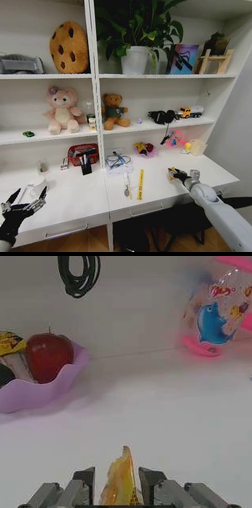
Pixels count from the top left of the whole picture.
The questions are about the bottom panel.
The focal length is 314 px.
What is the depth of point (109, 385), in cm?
49.8
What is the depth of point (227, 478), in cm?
29.7
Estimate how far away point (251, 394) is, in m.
0.44
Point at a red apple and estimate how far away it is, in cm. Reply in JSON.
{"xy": [48, 354], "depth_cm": 47.3}
